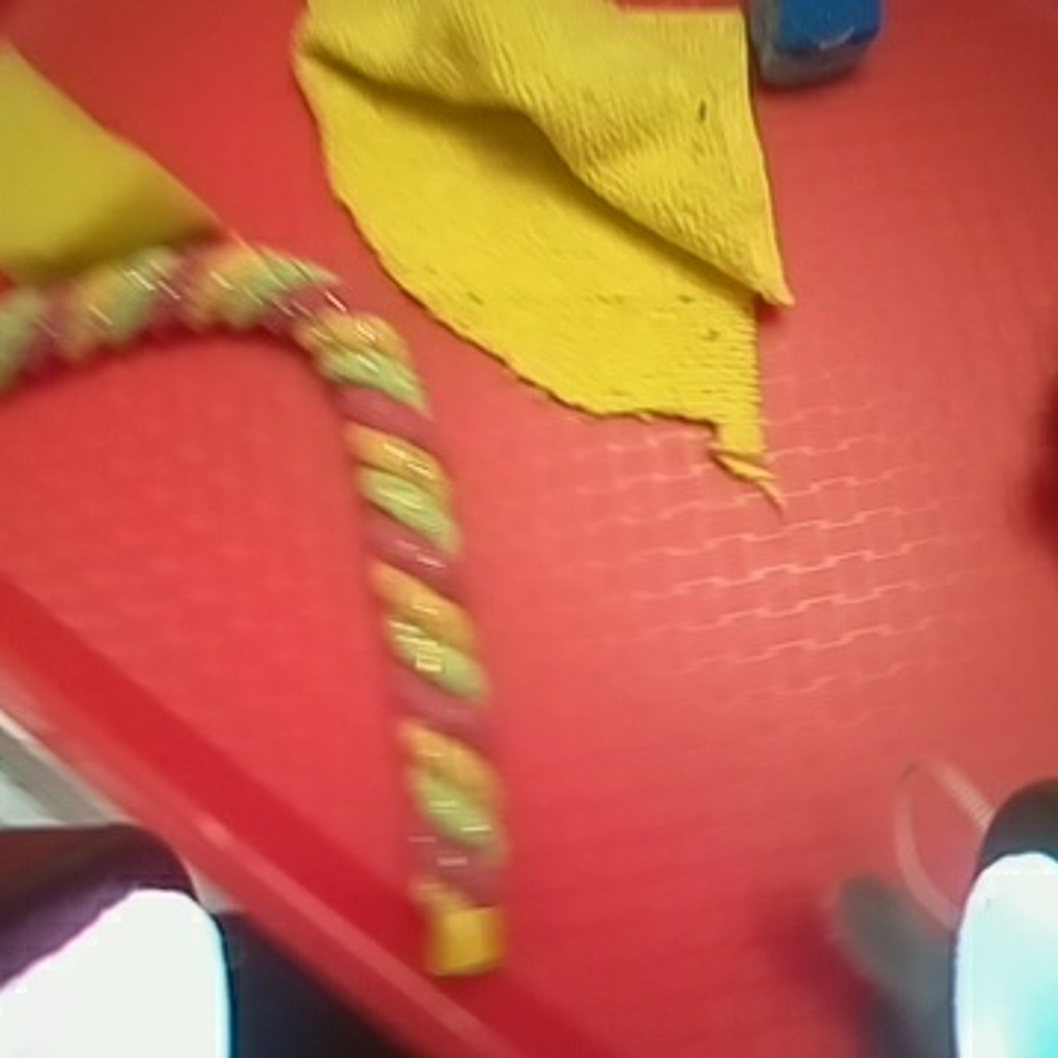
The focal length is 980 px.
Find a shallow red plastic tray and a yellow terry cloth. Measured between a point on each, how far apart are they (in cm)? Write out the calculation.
Shallow red plastic tray: pixel (125, 542), depth ≈ 22.2 cm
Yellow terry cloth: pixel (545, 158), depth ≈ 22.2 cm
Offset across the image ≈ 13.0 cm
Depth offset = 22.2 − 22.2 = 0.0 cm
Straight-line distance = √(offset across the image² + depth offset²) = √(13.0² + 0.0²) = 13.0 cm
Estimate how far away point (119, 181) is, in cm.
21.2
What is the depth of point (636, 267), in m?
0.22
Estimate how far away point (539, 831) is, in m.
0.20
